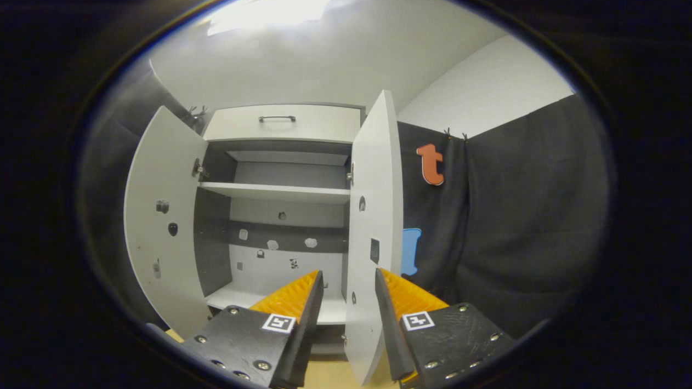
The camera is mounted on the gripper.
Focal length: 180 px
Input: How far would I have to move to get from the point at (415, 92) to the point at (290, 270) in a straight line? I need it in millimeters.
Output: roughly 2349 millimeters
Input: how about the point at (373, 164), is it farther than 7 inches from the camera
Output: yes
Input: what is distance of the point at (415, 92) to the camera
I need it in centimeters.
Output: roughly 170.3 centimeters
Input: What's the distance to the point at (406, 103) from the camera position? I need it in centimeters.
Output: roughly 195.6 centimeters
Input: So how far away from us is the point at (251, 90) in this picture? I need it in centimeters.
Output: roughly 149.0 centimeters
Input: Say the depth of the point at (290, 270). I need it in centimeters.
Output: roughly 63.5 centimeters
